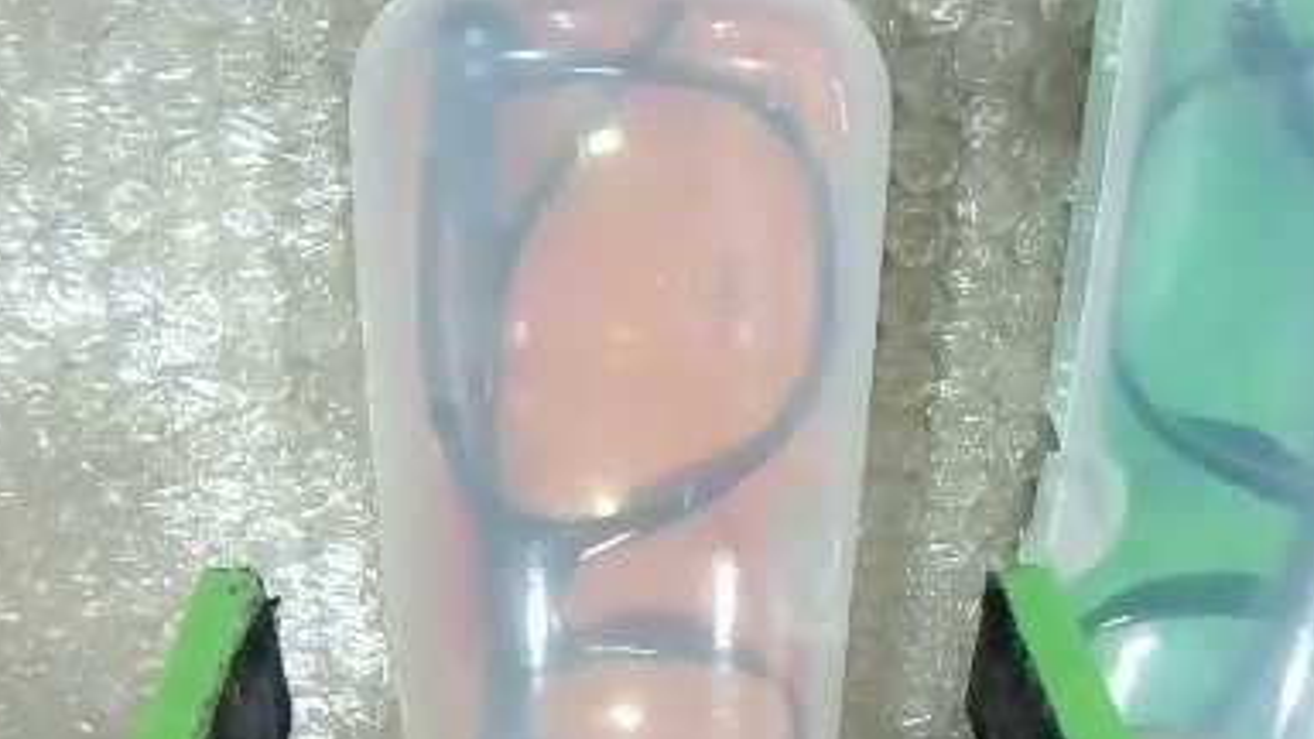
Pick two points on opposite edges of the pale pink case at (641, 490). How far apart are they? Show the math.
Actual span ≈ 6.6 cm
Edges: (378, 490), (860, 490)
Apparent span = 860 − 378 = 482 px
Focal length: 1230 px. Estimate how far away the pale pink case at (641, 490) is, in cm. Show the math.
Distance = focal length × actual span / apparent span = 1230 × 6.6 / 482 = 16.8 cm
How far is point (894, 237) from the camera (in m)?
0.158
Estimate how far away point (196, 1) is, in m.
0.146
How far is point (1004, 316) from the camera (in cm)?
16.1
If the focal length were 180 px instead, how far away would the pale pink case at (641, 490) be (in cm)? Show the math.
Distance = focal length × actual span / apparent span = 180 × 6.6 / 482 = 2.5 cm
